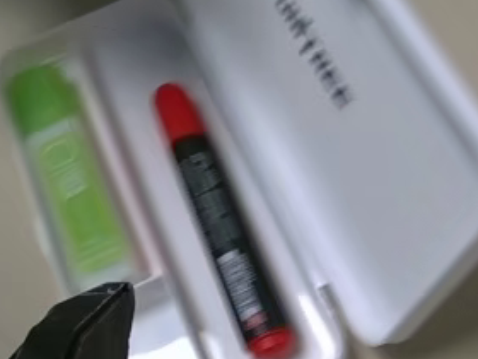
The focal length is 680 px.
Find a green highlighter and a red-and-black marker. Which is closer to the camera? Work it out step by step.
Green highlighter: pixel (43, 101), depth ≈ 27.7 cm
Red-and-black marker: pixel (260, 318), depth ≈ 22.6 cm
Depths: 22.6 < 27.7
Closer: red-and-black marker
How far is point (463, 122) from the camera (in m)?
0.166
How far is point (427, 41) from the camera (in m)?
0.175
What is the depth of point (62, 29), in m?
0.298
